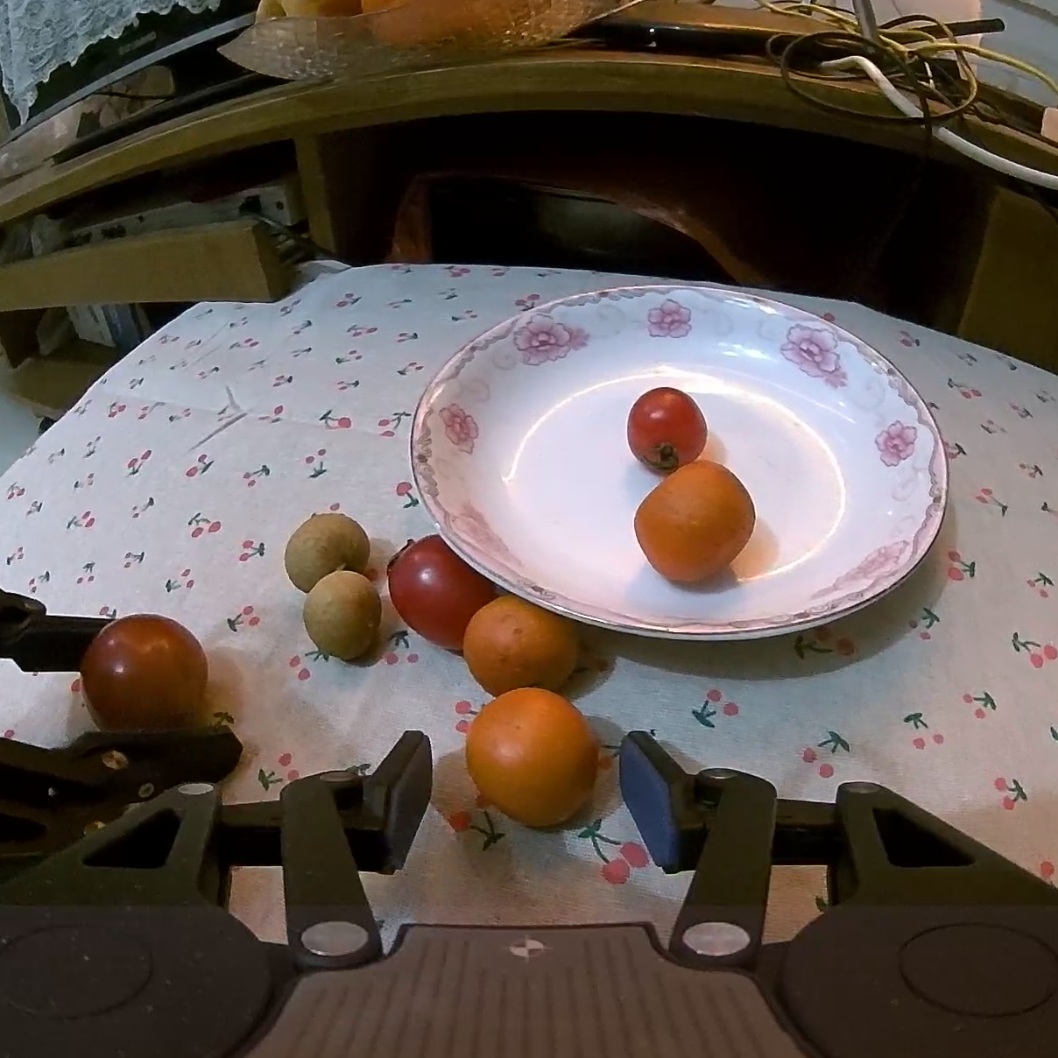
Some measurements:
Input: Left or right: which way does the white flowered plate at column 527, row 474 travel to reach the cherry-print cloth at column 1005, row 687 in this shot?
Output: right
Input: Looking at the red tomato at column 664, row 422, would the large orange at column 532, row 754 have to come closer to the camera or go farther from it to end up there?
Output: farther
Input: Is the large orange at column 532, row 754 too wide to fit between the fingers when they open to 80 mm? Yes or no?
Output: no
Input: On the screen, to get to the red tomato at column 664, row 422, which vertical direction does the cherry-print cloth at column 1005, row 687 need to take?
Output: up
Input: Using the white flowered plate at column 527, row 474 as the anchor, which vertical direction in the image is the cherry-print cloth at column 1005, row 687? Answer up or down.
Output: down
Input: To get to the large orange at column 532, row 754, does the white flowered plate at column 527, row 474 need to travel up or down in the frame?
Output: down
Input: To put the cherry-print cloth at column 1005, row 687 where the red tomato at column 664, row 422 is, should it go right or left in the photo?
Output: left
